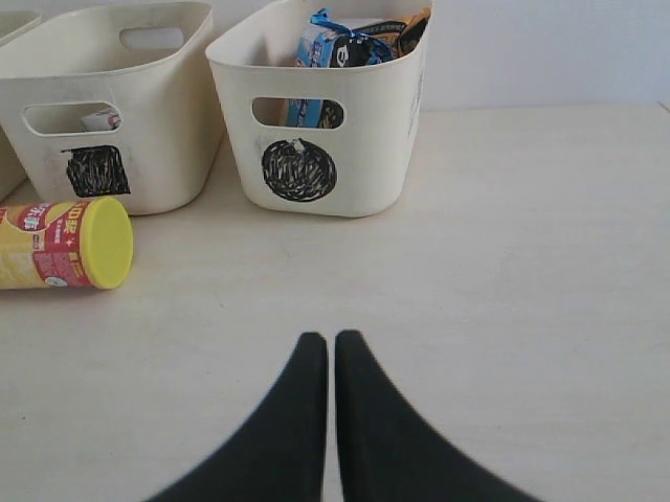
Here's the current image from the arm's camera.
quick check: the surface at (337,450) or the surface at (374,122) closer to cam? Answer in JSON.
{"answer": "surface at (337,450)"}
depth from camera for the surface at (572,291)
I need it in cm. Answer in JSON.
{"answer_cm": 38.0}
If I'm looking through this camera, how far away is the surface at (371,480)? I need it in cm. Answer in JSON.
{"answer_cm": 6.3}
Has the surface at (284,87) got more than 84 cm of space between it and the camera? Answer in JSON.
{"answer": false}
which is nearer, the surface at (548,327) or the surface at (92,91)
Answer in JSON.
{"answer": "surface at (548,327)"}
